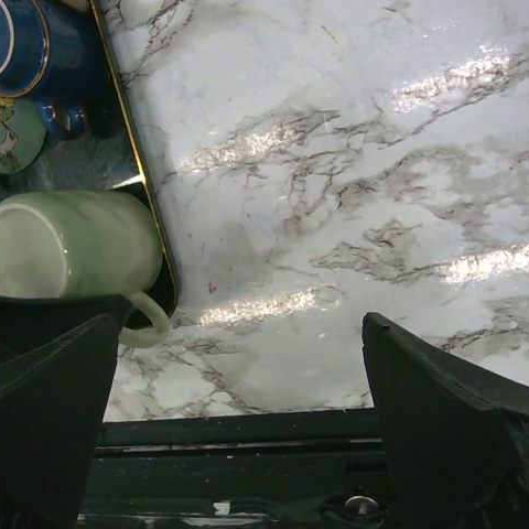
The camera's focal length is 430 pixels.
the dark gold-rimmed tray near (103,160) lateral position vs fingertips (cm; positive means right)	-11.1
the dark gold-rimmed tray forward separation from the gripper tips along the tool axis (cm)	19.7
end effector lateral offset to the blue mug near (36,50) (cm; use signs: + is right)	-12.1
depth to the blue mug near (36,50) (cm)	25.0
